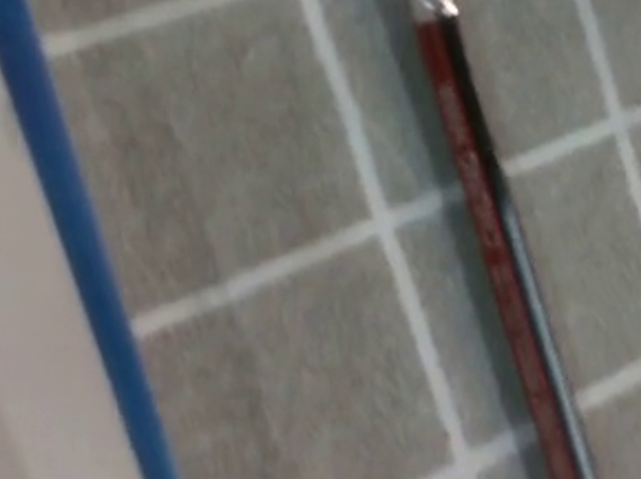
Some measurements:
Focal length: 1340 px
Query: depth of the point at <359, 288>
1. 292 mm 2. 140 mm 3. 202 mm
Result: 3
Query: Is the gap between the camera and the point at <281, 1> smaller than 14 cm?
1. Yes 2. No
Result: 2
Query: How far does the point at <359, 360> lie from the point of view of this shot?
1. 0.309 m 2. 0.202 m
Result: 2
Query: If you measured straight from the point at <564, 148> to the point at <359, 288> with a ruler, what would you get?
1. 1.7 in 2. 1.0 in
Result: 1
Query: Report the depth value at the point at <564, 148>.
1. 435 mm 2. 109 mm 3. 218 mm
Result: 3
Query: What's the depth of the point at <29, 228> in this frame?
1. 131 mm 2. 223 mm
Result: 1
